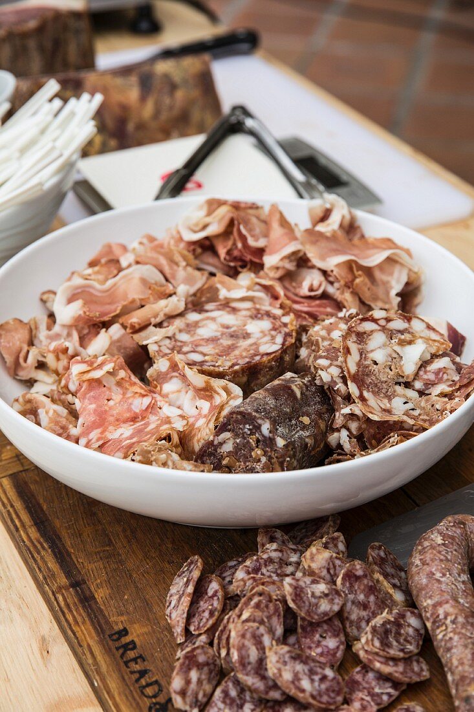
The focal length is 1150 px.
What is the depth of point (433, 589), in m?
0.584
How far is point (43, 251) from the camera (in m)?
0.797
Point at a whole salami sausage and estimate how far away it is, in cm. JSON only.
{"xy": [271, 428], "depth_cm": 62.7}
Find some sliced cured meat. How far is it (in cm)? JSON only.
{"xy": [233, 341], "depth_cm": 71.7}
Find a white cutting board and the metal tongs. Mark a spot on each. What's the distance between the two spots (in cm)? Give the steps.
White cutting board: pixel (326, 135), depth ≈ 117.4 cm
Metal tongs: pixel (264, 142), depth ≈ 96.8 cm
Difference in the image plane ≈ 8.1 cm
Depth difference = 117.4 - 96.8 = 20.6 cm
Straight-line distance = √(difference in the image plane² + depth difference²) = √(8.1² + 20.6²) = 22.1 cm
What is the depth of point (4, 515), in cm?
68.6
